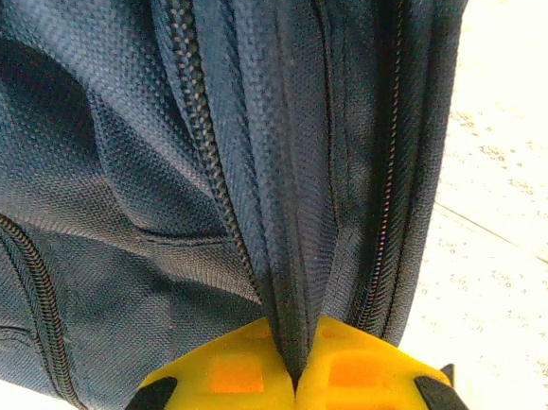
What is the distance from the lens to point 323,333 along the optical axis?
7.9 cm

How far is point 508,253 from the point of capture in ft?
2.607

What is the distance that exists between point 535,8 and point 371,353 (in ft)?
1.608

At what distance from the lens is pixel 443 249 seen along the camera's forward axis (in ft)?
2.751

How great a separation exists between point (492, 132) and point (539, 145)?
0.070 m

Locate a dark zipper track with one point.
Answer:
[203,132]

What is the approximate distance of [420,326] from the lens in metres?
0.779

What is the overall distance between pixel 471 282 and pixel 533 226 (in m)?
0.174

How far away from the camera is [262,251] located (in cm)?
6.3

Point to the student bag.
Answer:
[122, 208]

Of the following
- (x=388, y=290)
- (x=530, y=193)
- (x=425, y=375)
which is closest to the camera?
(x=425, y=375)

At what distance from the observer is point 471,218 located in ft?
2.741

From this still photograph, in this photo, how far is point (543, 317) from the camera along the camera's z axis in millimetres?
721

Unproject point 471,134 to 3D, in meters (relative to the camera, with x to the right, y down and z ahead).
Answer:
(0.339, -0.121, 0.618)

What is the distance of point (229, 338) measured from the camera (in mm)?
78

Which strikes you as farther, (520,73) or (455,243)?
(455,243)

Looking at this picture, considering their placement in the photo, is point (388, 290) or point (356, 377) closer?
point (356, 377)

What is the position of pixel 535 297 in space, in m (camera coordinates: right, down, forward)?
(0.539, 0.191, 0.742)
